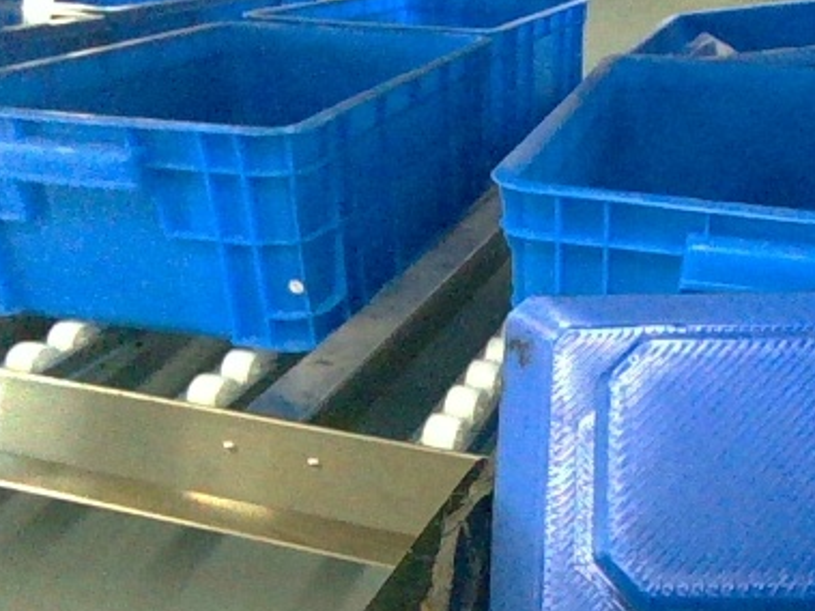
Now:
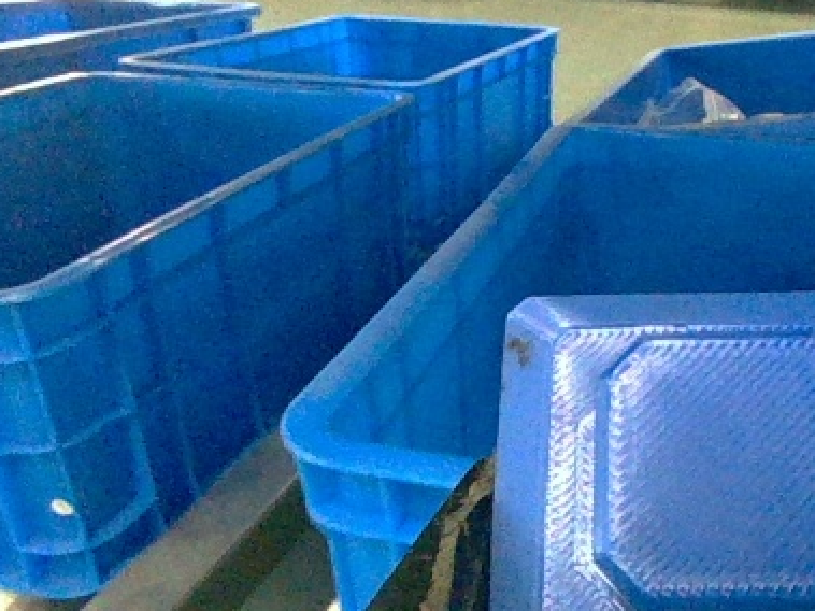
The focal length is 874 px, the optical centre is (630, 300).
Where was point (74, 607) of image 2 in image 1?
[300, 356]
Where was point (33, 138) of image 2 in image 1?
[190, 70]
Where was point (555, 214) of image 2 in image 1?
[609, 118]
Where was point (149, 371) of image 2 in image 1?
[344, 202]
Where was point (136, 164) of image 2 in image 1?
[260, 96]
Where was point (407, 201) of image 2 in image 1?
[481, 123]
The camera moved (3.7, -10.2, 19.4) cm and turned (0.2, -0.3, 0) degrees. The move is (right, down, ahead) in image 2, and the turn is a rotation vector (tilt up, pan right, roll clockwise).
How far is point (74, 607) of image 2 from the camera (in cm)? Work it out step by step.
In image 1: (300, 356)
Lens distortion: small
With the camera's turn undone = (300, 356) rotated by (-0.2, 0.3, 0) degrees = (305, 359)
Disparity in y = 359 - 607 = -248 px
Pixels from centre = 359 - 300 = 59 px
Depth = (focal length * move down - pixels from centre * move ahead) / disparity = (874 * (-10.2) - 59 * 19.4) / (-248) = (-8914.8 - 1144.6) / (-248) = -10059.4 / (-248) = 40.6 cm
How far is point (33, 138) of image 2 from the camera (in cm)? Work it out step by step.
In image 1: (190, 70)
Lens distortion: small
With the camera's turn undone = (190, 70) rotated by (-0.2, 0.3, 0) degrees = (196, 74)
Disparity in x = 196 - 33 = 163 px
Pixels from centre = 196 - 630 = -434 px
Depth = (focal length * move right - pixels from centre * move ahead) / disparity = (874 * 3.7 - (-434) * 19.4) / 163 = (3233.8 - (-8419.6)) / 163 = 11653.4 / 163 = 71.5 cm
